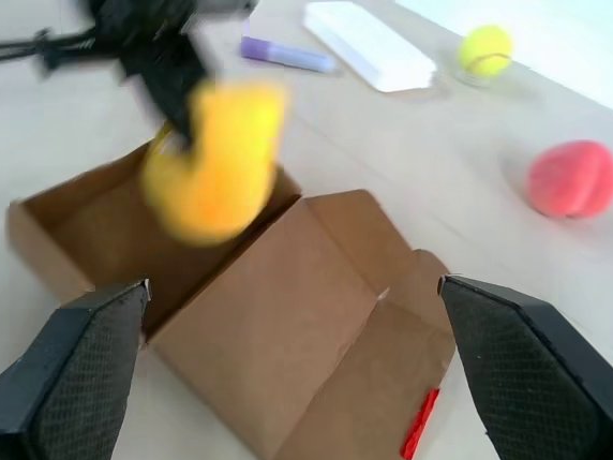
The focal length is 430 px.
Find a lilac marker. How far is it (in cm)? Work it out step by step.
Location: (287, 53)
Edge pixels: (241, 46), (334, 64)
Size in pixels = √((334 - 241)² + (64 - 46)²) = 95 px
True size ≈ 11.4 cm
Distance from the camera = focal length × true size / size in pixels = 430 × 11.4 / 95 = 51.6 cm
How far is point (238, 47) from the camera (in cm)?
52.3
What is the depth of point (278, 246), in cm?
25.4
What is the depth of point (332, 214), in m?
0.275
